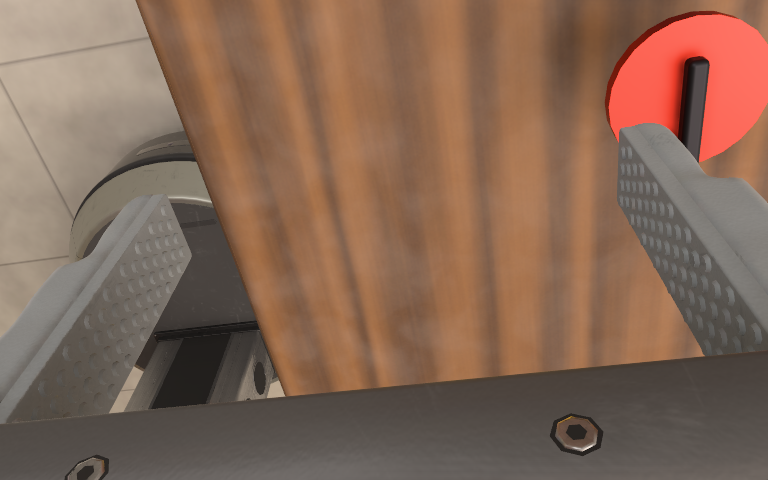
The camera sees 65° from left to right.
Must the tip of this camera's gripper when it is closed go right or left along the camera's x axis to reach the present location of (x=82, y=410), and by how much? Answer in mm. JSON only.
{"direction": "left", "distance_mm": 56}

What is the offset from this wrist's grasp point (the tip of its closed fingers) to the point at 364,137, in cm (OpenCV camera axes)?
(-1.4, -5.7, 25.1)

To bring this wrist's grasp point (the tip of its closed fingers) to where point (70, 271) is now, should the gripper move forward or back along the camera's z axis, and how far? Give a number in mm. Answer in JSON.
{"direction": "back", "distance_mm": 26}

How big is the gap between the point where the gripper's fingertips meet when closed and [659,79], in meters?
0.22

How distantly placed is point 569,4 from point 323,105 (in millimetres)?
160

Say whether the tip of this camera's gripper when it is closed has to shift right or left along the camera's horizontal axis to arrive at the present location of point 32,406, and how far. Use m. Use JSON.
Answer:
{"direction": "left", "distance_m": 0.058}

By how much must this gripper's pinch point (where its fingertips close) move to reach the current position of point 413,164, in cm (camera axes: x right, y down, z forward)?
(1.9, -4.0, 26.0)

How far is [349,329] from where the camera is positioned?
1.628ft

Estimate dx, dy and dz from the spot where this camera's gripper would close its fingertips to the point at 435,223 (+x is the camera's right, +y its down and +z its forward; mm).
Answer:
(36, -1, 285)

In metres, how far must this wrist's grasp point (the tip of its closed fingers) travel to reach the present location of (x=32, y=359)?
0.08

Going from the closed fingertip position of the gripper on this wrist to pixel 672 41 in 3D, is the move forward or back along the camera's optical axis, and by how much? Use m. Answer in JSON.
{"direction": "forward", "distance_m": 0.143}

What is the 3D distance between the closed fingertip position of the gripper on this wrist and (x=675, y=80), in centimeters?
22.3

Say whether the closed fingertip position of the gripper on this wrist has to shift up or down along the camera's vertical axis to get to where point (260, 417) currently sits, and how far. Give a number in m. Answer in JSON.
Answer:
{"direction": "down", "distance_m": 0.030}

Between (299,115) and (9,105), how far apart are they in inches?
43.90

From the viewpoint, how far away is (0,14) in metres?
1.14

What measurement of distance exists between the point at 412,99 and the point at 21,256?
138.3 cm

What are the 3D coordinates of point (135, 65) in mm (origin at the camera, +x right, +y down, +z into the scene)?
(-482, -339, 1181)

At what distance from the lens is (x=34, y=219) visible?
138.8cm

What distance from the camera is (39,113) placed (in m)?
1.24

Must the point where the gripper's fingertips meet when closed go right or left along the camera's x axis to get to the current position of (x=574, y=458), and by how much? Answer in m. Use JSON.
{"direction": "right", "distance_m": 0.016}
